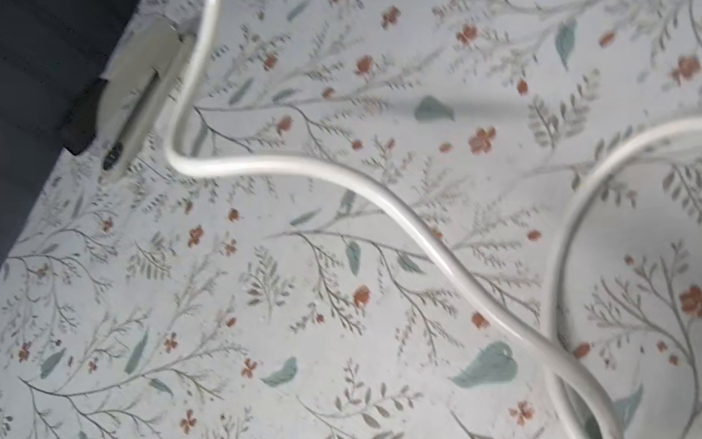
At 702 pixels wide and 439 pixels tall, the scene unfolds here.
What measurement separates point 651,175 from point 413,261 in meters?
0.130

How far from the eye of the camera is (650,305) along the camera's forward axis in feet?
0.746

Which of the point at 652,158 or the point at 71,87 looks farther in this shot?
the point at 71,87

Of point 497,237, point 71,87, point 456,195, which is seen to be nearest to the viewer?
point 497,237

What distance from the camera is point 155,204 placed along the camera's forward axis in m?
0.496

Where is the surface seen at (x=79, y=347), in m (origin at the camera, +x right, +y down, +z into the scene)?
(-0.219, 0.099, 0.471)

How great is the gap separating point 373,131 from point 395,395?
0.551 ft

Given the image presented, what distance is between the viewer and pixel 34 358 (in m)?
0.503

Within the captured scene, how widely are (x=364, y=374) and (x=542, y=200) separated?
0.129 meters

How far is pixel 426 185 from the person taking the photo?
0.329 metres

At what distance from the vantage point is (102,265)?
50.4 cm

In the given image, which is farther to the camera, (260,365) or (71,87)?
(71,87)

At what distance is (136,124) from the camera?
21.78 inches

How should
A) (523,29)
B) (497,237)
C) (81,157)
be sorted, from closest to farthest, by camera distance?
(497,237) < (523,29) < (81,157)

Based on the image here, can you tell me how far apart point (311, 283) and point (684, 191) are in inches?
8.45

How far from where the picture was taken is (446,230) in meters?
0.307

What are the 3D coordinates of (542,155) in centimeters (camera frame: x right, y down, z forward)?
(10.3, -3.2, 29.1)

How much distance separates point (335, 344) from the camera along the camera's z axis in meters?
0.319

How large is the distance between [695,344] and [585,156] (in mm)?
103

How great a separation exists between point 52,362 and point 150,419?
152mm

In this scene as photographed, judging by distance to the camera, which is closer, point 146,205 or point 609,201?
point 609,201

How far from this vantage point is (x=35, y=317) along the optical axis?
532 millimetres

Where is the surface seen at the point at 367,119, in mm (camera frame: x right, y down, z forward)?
(13, -62, 384)
